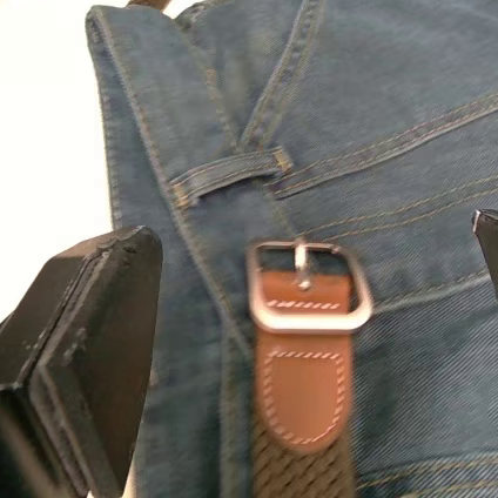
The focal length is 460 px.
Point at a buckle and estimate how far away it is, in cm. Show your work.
Location: (277, 322)
Endpoints: (249, 285), (368, 285)
Size in the image = 368 - 249 = 119 px
Actual size ~ 4.1 cm
Distance = focal length * actual size / size in the image = 460 * 4.1 / 119 = 15.8 cm
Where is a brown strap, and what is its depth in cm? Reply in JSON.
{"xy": [303, 369], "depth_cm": 14.8}
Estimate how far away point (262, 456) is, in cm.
14.0
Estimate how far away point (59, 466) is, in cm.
6.1
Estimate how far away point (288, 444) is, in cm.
14.0
